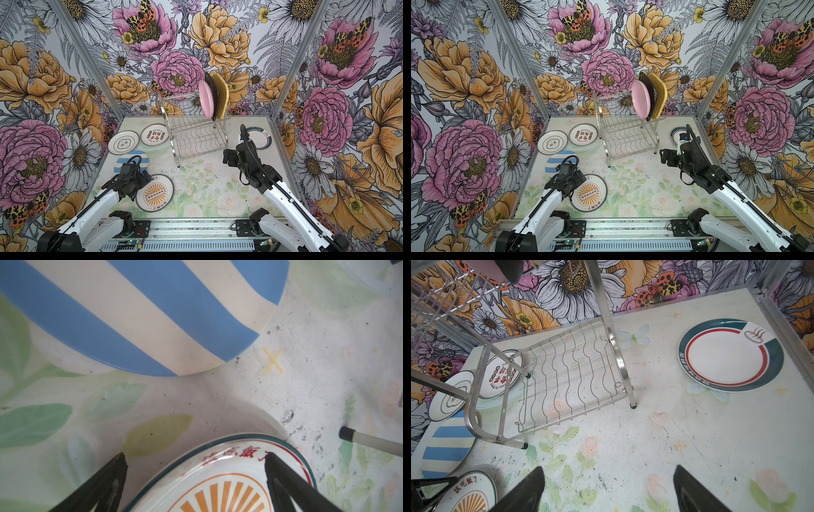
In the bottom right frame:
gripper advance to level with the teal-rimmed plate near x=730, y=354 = 28.2 centimetres
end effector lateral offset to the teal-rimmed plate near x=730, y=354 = right 29.2 centimetres
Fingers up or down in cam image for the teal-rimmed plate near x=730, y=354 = up
